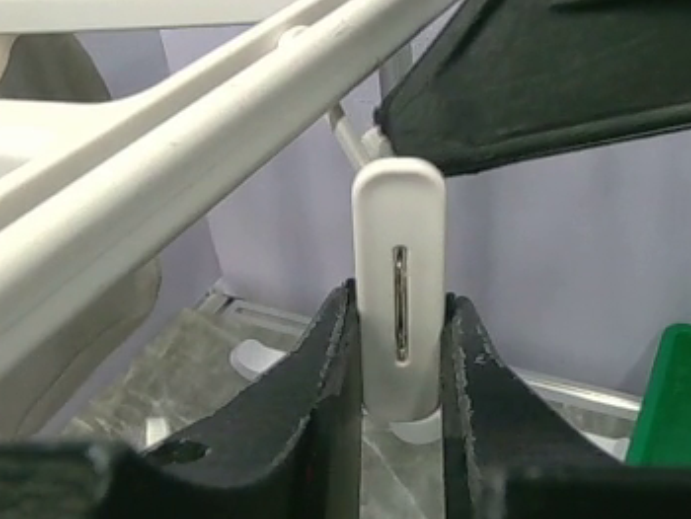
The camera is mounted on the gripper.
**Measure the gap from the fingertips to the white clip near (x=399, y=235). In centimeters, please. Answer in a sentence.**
From the fingertips, the distance to the white clip near (x=399, y=235) comes to 3.0 centimeters.

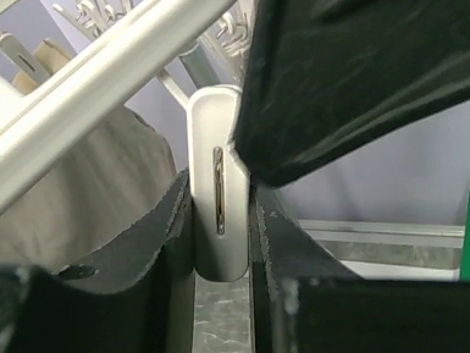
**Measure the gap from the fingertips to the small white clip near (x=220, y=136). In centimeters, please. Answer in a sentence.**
From the fingertips, the distance to the small white clip near (x=220, y=136) comes to 3.9 centimeters.

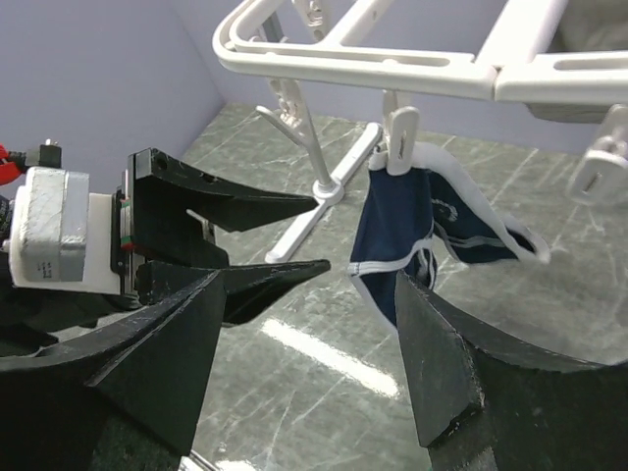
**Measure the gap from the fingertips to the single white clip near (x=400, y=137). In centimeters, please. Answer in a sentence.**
From the fingertips, the distance to the single white clip near (x=400, y=137) comes to 10.8 centimeters.

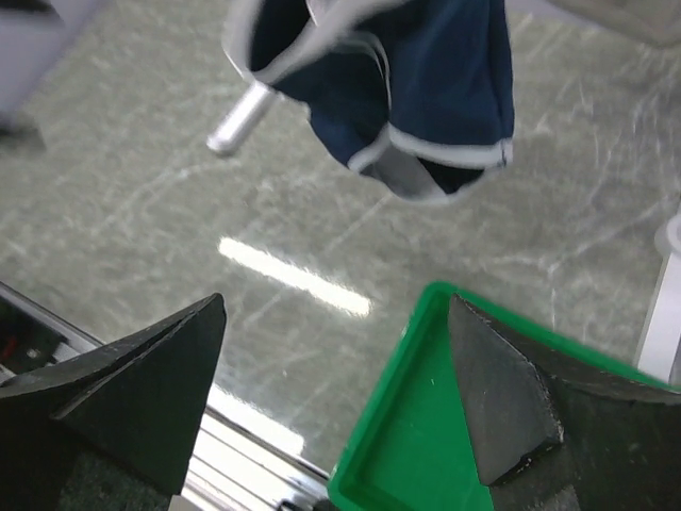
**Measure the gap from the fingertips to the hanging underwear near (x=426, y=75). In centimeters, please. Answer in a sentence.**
From the fingertips, the distance to the hanging underwear near (x=426, y=75) comes to 12.1 centimeters.

